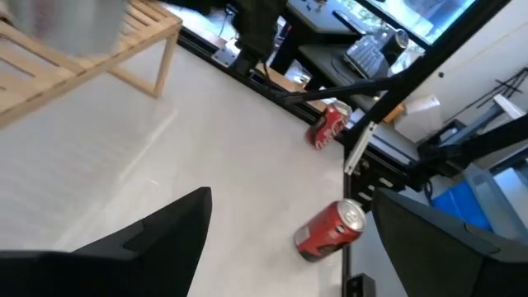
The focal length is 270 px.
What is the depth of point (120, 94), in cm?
49.9
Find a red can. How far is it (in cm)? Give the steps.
Location: (328, 126)
Endpoints: (318, 121), (335, 135)
Apparent span = sqrt((335 - 318)^2 + (135 - 121)^2) = 22 px
Real span: about 5.6 cm
Depth = focal length * real span / apparent span = 270 * 5.6 / 22 = 68.7 cm
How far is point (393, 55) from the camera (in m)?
1.70
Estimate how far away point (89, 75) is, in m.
0.28
